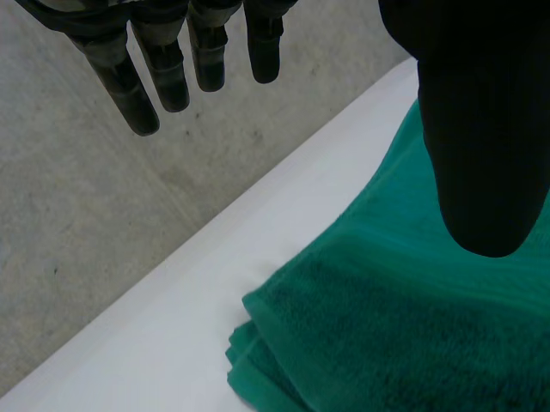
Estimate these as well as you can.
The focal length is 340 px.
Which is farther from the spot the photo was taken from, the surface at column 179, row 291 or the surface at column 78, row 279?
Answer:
the surface at column 78, row 279
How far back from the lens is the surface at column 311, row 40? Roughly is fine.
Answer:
73 centimeters
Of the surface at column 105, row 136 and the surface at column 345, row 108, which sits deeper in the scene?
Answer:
the surface at column 345, row 108
